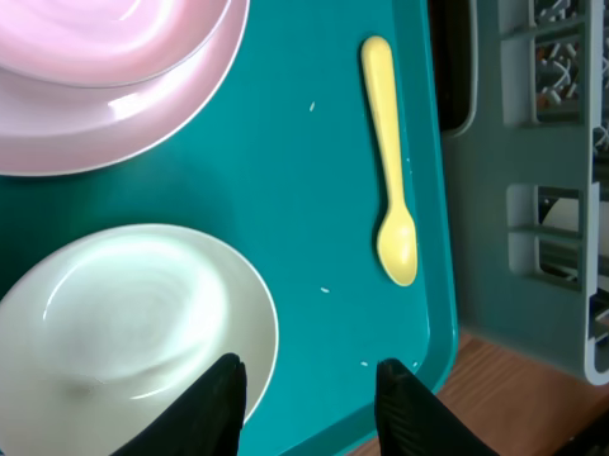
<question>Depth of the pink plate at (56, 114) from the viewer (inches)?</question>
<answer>approximately 7.3 inches</answer>
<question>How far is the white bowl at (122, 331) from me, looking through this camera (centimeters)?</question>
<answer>approximately 21.4 centimeters</answer>
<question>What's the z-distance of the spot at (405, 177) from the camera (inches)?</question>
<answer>approximately 11.2 inches</answer>
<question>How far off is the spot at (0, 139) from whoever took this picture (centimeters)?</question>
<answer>approximately 17.5 centimeters</answer>
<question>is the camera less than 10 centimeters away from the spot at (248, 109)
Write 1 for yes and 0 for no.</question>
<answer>0</answer>
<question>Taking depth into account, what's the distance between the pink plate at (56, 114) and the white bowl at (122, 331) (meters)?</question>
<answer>approximately 0.110 meters</answer>
